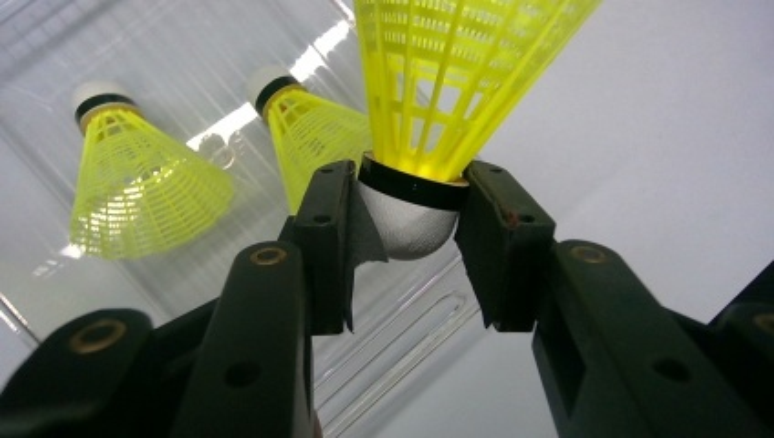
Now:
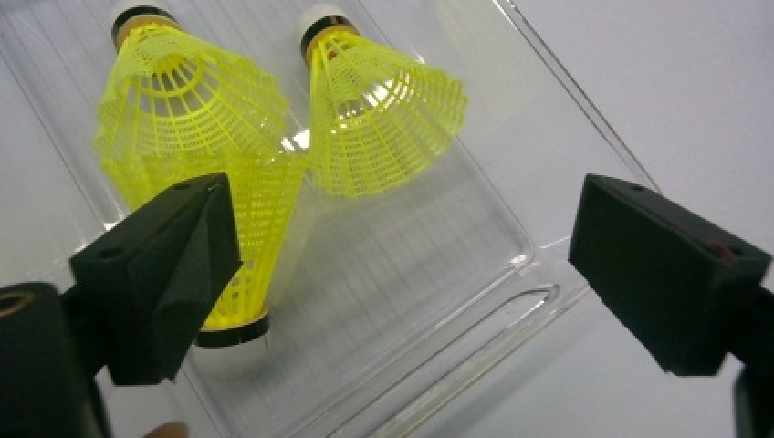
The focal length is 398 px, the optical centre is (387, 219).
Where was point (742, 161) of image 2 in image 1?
[669, 126]
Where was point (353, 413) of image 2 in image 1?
[339, 383]
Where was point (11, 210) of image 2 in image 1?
[48, 265]
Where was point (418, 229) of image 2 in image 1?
hidden
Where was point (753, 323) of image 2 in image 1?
on the gripper
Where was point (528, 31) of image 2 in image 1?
hidden
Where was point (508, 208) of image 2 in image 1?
hidden
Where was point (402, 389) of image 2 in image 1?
[375, 361]
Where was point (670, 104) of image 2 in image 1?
[603, 79]
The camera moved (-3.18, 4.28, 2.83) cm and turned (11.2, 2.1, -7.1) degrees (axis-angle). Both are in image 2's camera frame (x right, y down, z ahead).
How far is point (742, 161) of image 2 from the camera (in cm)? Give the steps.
Same point in image 1: (669, 126)
Lens distortion: small
Corrected for the turn = (669, 126) rotated by (-11.2, -2.1, 7.1) degrees = (647, 239)
Parallax in x = 647 − 742 = -95 px
Pixels from centre = 647 − 387 = 260 px
Depth = (focal length × move right − pixels from centre × move ahead) / parallax = (398 × (-3.18) − 260 × 2.83) / (-95) = (-1265.64 − 735.8) / (-95) = -2001.44 / (-95) = 21.1 cm
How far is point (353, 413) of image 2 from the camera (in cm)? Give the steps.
Same point in image 1: (339, 383)
Lens distortion: small
Corrected for the turn = (339, 383) rotated by (-11.2, -2.1, 7.1) degrees = (291, 475)
Parallax in x = 291 − 353 = -62 px
Pixels from centre = 291 − 387 = -96 px
Depth = (focal length × move right − pixels from centre × move ahead) / parallax = (398 × (-3.18) − (-96) × 2.83) / (-62) = (-1265.64 − (-271.68)) / (-62) = -993.96 / (-62) = 16.0 cm
